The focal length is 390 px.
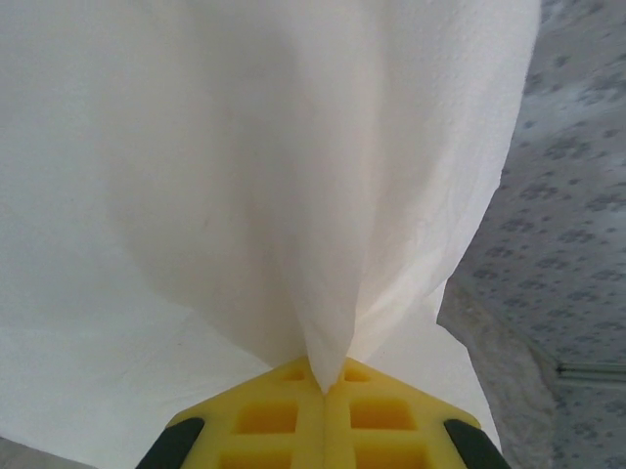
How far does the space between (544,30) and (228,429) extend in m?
0.48

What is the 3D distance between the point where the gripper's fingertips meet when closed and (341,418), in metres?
0.03

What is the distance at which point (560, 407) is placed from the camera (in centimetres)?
94.2

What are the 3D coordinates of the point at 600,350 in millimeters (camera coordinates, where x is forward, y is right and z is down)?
(848, 631, 258)

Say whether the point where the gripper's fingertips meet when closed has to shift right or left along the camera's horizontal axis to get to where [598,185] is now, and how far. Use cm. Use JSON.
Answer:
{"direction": "right", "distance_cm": 37.8}

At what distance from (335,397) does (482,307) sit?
0.82m

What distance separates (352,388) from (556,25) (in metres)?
0.46

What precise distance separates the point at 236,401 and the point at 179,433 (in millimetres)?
12

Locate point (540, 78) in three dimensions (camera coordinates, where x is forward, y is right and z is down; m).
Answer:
(0.433, 0.254, -0.179)

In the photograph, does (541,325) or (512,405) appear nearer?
(512,405)

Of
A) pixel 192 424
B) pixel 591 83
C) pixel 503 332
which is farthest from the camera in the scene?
pixel 503 332

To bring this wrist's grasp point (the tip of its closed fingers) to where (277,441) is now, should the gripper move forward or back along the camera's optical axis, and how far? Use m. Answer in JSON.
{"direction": "back", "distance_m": 0.035}

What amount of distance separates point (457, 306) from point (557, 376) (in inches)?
15.58

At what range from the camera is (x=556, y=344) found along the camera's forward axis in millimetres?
901

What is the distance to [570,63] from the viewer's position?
409mm

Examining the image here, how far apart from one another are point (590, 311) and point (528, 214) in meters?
0.31

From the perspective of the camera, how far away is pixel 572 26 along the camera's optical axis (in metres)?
0.38

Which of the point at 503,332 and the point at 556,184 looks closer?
the point at 556,184

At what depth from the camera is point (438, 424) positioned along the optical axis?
2.38 inches

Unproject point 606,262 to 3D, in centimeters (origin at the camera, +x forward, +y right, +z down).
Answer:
(62.3, 47.5, 4.5)

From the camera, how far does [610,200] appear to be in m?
0.53

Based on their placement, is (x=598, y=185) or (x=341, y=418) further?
(x=598, y=185)

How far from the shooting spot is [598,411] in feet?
2.88

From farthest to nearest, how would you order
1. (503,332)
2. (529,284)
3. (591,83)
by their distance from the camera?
(503,332), (529,284), (591,83)

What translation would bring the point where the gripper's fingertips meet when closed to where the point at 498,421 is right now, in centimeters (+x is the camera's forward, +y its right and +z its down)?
(65.8, 35.6, 33.4)

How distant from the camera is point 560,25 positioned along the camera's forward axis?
1.264ft

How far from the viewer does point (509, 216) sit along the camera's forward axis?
2.043 feet
